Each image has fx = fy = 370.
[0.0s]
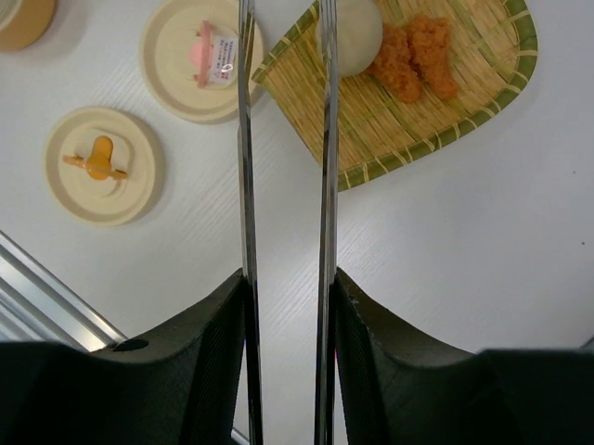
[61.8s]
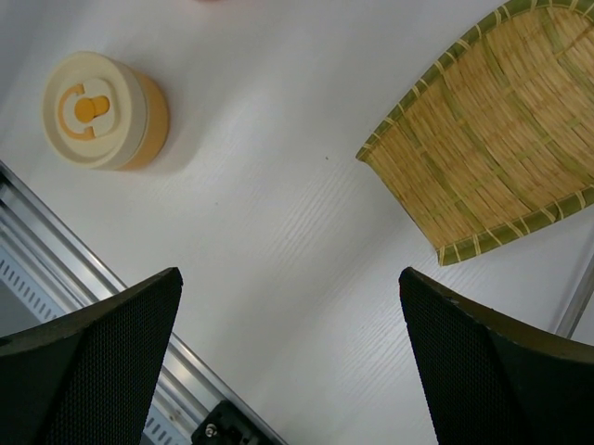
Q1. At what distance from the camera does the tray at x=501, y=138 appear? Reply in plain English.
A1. I'd say 0.313 m.

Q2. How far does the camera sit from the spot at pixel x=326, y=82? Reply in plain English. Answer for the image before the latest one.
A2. I'd say 0.315 m.

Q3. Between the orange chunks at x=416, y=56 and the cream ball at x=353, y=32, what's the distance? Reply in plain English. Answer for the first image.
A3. 0.065 m

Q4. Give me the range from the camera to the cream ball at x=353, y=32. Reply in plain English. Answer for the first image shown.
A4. The camera is 0.264 m from the cream ball at x=353, y=32.

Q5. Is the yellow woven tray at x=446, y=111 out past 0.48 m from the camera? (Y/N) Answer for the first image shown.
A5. N

